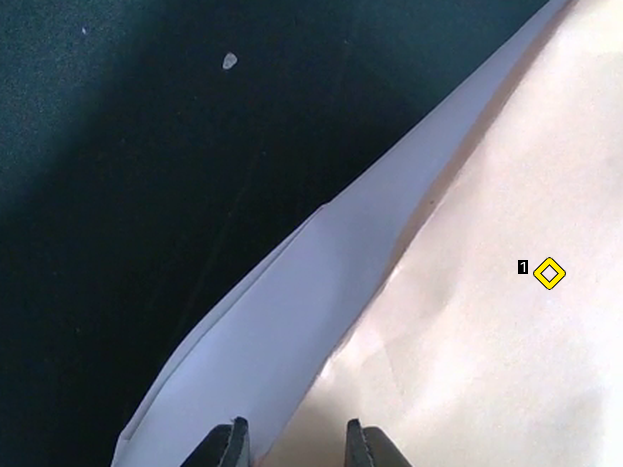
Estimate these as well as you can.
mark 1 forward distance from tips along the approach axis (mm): 17
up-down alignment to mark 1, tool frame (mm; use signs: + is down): -27
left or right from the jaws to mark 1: right
